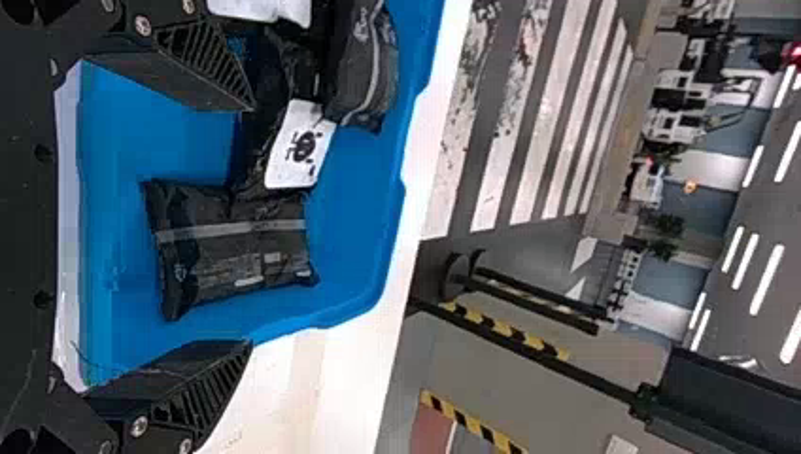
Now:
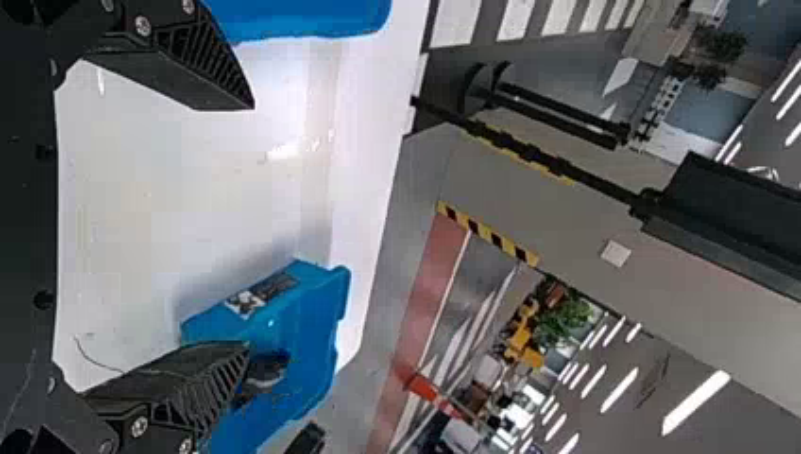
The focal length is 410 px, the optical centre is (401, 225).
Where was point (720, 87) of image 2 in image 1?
[673, 260]
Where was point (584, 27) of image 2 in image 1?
[546, 215]
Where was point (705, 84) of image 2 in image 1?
[661, 255]
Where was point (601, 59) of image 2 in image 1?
[564, 240]
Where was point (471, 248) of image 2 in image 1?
[458, 441]
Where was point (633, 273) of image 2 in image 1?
out of view
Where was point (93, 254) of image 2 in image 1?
out of view
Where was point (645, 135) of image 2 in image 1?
[617, 304]
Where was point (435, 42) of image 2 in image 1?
hidden
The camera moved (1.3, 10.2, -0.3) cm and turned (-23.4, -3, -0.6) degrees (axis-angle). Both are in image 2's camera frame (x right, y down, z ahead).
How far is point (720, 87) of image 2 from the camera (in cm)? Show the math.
Match in image 1: (673, 260)
Lens distortion: small
Corrected for the turn = (673, 260) rotated by (23.4, 3, 0.6) degrees = (721, 89)
Shift in y = 89 - 87 = 2 px, too small to triangulate
Depth: about 1094.8 cm
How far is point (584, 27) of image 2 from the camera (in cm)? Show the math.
Match in image 1: (546, 215)
Lens distortion: small
Corrected for the turn = (546, 215) rotated by (23.4, 3, 0.6) degrees = (588, 35)
Shift in y = 35 - 27 = 8 px, too small to triangulate
Depth: about 370.2 cm
